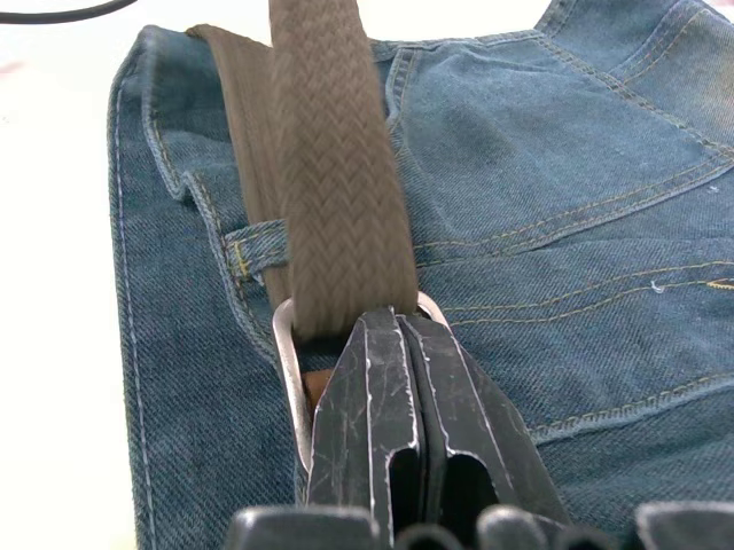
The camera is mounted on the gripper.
Report the depth value at the point at (101, 198).
Roughly 15.2 cm.

Would the point at (343, 424) be more than 9 cm from the camera in this shot?
No.

Tell me which of the point at (55, 245) and the point at (423, 190) sits nearer to the lens.
The point at (55, 245).

Which is the far one, the point at (252, 68) or the point at (240, 337)?
The point at (252, 68).

